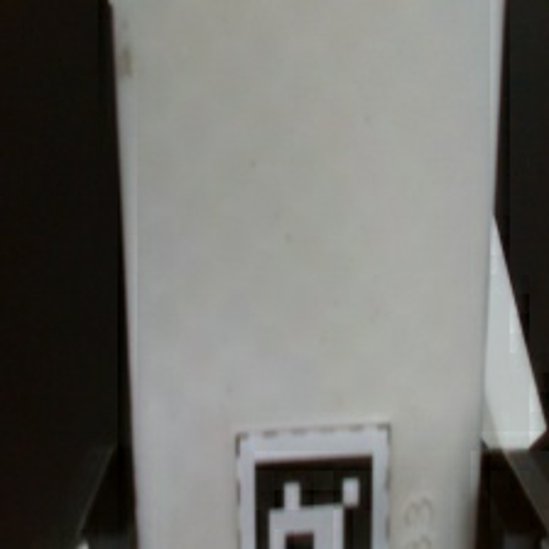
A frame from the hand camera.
### I want to know how far point <523, 72> is from the camera. [millimetres] Use a full sentence.
Relative to the camera, point <523, 72> sits at a depth of 222 millimetres.

### How far is point <72, 136> located from point <523, 72>? [millimetres] Use a full sentence.
As the crow flies, point <72, 136> to point <523, 72> is 256 millimetres.

### How far away from the viewer does point <72, 136> sit? [millimetres] Use a full sentence.
In camera coordinates, point <72, 136> has a depth of 216 millimetres.

### Is it more than 410 millimetres from the camera to point <55, 368>? (Y/N)
N.

